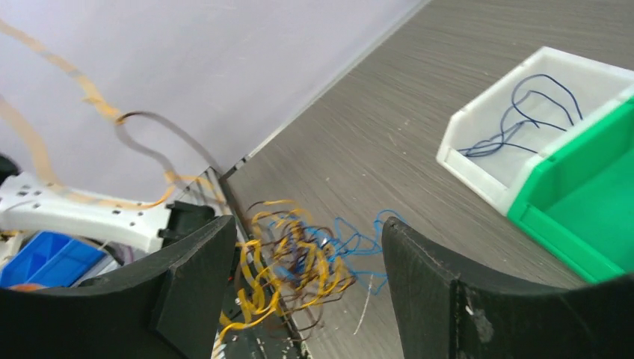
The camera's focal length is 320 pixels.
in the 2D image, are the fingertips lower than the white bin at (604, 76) Yes.
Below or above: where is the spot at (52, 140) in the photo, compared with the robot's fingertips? Above.
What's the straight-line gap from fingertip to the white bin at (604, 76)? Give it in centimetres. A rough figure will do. 39 centimetres.
